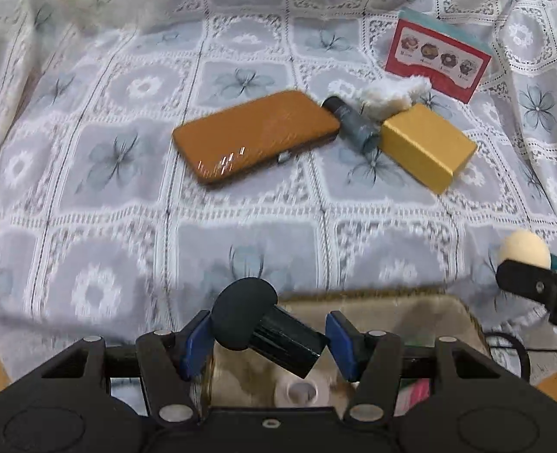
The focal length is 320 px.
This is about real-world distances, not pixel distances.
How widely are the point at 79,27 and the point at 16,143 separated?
10.32 inches

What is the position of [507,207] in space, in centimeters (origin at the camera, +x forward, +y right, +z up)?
(28.9, 25.2, 2.4)

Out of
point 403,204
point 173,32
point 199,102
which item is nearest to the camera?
point 403,204

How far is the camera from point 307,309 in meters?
0.24

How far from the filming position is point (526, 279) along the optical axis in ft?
0.42

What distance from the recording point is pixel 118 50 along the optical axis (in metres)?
0.38

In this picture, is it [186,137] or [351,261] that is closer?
[351,261]

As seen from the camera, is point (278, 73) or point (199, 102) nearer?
point (199, 102)

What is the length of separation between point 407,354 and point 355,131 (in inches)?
9.79

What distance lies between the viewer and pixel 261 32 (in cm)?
43.7

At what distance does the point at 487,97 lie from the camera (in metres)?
0.40

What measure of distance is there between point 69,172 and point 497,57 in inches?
23.65

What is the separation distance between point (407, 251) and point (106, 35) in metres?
0.53

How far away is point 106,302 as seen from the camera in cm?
21.1

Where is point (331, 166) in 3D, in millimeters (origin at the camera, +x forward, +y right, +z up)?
(291, 49, 55)

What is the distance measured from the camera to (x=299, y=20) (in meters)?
0.43

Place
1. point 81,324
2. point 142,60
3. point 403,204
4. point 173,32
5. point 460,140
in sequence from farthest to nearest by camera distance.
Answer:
point 173,32 > point 142,60 > point 460,140 > point 403,204 > point 81,324

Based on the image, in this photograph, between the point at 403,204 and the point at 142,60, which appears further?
the point at 142,60

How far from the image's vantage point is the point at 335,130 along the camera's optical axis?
30.0 cm

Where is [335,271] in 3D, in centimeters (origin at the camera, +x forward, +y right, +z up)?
(24.0, 4.3, -3.4)

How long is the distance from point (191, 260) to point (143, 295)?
0.147ft

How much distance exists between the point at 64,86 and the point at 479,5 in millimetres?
628

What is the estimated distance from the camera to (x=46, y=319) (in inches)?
7.89
